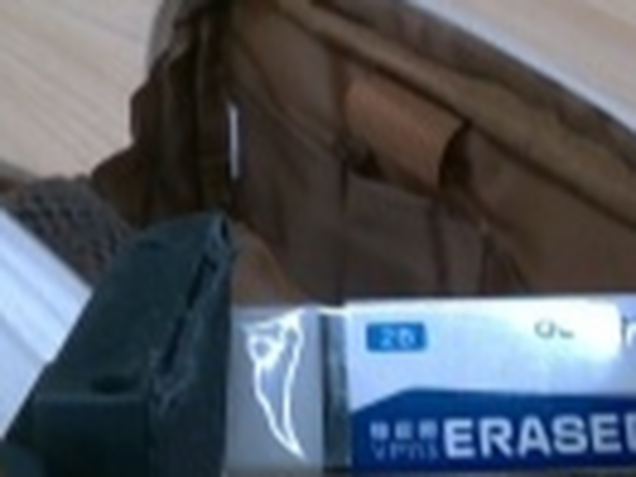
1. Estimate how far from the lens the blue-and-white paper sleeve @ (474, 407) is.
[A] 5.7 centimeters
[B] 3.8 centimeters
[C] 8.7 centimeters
C
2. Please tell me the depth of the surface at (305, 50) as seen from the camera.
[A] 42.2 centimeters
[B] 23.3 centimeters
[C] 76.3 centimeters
B
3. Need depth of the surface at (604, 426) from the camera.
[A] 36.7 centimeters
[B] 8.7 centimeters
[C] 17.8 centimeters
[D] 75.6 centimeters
B
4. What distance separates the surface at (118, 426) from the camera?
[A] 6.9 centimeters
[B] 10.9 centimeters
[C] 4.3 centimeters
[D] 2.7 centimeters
A
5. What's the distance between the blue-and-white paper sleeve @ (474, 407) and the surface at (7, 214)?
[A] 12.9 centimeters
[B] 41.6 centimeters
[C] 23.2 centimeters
A
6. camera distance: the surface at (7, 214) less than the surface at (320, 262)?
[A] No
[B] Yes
B
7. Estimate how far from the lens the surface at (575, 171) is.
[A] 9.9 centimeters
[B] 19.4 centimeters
B
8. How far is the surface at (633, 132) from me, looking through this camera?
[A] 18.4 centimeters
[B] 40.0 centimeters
A
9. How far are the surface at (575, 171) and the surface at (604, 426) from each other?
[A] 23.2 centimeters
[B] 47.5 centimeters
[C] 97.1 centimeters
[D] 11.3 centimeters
D
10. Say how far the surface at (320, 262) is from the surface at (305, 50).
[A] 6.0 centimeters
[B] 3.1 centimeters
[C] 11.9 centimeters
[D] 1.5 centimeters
A
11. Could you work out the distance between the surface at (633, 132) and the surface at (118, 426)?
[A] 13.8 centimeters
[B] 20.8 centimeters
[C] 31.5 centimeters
A
